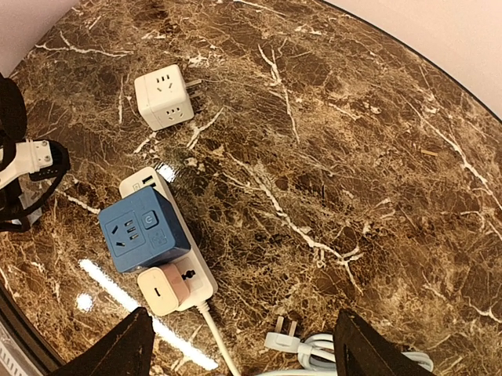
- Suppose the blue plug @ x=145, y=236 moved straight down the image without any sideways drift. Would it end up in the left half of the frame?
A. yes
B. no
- A
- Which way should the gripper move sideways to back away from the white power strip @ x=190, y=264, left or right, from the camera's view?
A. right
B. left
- A
